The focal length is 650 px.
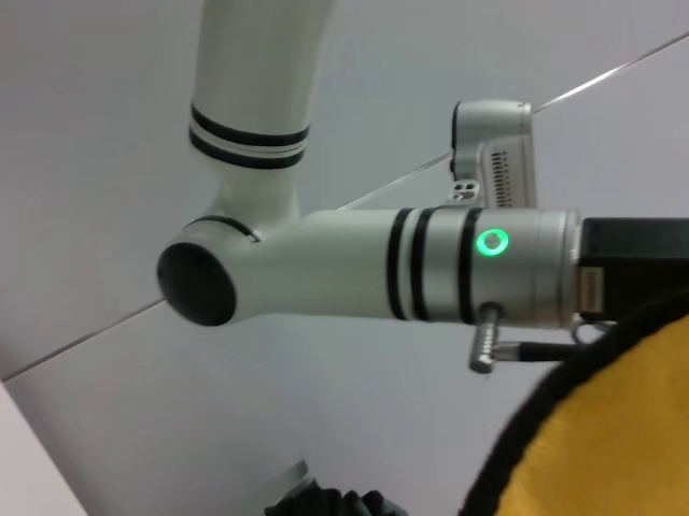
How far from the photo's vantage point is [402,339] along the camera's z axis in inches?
25.60

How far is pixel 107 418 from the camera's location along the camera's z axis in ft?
1.886

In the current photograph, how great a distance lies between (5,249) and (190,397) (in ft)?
0.648

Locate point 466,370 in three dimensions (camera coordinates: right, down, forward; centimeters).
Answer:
(12.0, 11.5, 68.1)

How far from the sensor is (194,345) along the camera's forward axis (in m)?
0.586

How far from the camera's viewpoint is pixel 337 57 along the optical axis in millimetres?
576

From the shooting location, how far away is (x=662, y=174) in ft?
2.309

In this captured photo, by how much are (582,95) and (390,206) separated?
22.9 centimetres

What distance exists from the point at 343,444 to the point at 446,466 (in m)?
0.121

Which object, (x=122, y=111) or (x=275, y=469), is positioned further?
(x=275, y=469)

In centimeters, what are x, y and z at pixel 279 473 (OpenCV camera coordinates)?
(-7.1, 20.9, 64.0)

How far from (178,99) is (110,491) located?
349 mm

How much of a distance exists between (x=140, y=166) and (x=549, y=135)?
1.289 ft

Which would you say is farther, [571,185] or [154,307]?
[571,185]

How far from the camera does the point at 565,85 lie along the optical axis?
65.0 cm

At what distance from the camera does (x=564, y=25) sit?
63.7 cm

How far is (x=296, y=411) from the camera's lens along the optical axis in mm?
627

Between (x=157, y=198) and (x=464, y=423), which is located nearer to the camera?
(x=157, y=198)

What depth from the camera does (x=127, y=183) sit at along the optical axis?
54.1cm

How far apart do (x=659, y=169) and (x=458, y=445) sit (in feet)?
1.195

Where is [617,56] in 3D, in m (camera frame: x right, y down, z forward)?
(0.266, -0.205, 0.660)
